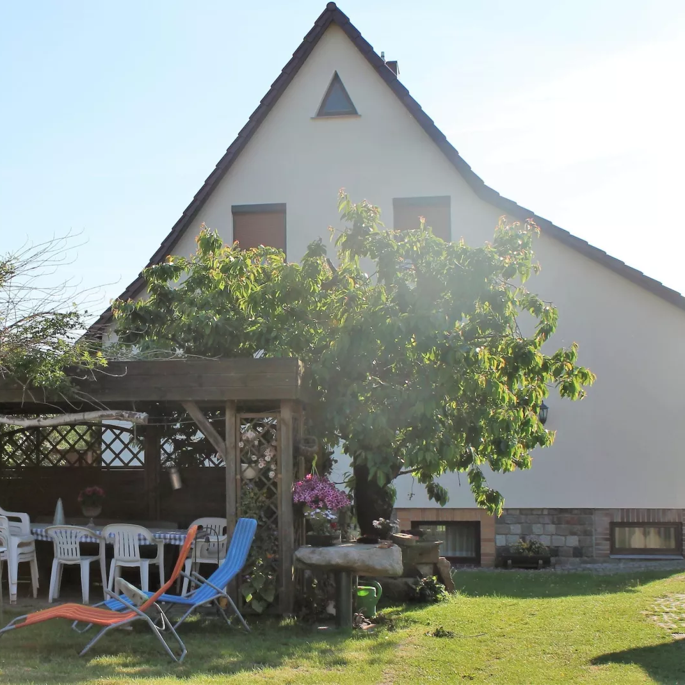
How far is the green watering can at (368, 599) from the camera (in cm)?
828.1
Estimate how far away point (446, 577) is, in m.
10.02
